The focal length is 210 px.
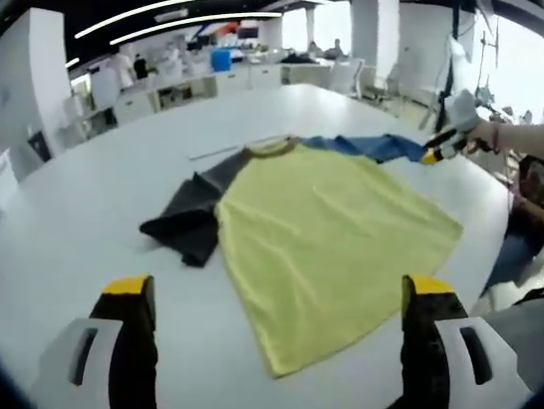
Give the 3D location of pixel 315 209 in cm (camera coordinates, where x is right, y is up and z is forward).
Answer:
(6.8, -0.9, 33.0)

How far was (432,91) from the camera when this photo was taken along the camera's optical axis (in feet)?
4.591

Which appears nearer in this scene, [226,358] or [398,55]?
[226,358]

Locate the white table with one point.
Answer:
(80,223)

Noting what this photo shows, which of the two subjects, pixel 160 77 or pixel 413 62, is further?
pixel 413 62

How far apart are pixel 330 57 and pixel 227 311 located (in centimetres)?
445.0

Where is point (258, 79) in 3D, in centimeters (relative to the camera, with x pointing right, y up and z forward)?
(-16.1, 141.7, 210.9)

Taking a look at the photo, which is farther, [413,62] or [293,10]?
[293,10]

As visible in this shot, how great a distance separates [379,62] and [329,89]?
2082 millimetres

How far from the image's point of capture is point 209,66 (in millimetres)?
1924

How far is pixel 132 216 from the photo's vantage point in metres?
0.335

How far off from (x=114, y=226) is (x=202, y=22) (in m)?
7.005

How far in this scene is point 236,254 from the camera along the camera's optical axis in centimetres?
27.6

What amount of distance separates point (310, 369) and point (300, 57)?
2933 mm

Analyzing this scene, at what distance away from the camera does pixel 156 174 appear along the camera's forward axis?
0.439m

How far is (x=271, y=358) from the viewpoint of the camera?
0.175 meters

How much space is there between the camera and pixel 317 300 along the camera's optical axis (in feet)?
0.728

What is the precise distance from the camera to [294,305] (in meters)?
0.220
